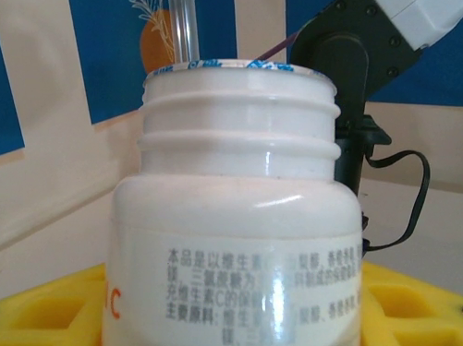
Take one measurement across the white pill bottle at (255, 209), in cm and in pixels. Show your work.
Physical size: about 4.1 cm
Opposite edges: (114, 209), (359, 209)
Apparent size = 359 - 114 = 245 px
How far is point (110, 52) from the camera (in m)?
0.676
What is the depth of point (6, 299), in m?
0.066
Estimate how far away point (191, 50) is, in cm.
82.8
